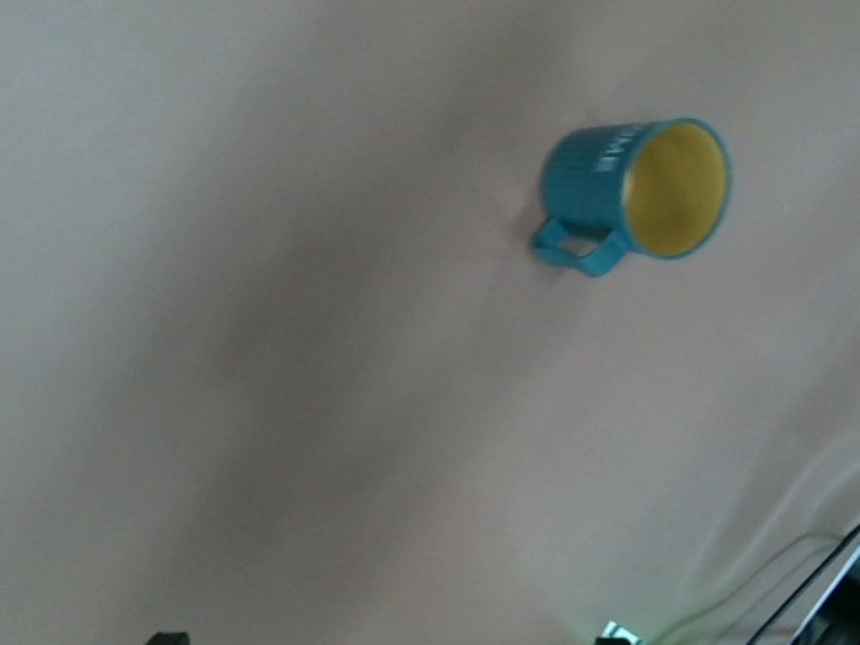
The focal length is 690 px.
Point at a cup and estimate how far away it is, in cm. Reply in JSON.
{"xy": [673, 211], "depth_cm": 42.6}
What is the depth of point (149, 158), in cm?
36.6
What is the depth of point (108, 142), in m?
0.356
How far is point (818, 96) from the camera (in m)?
0.539
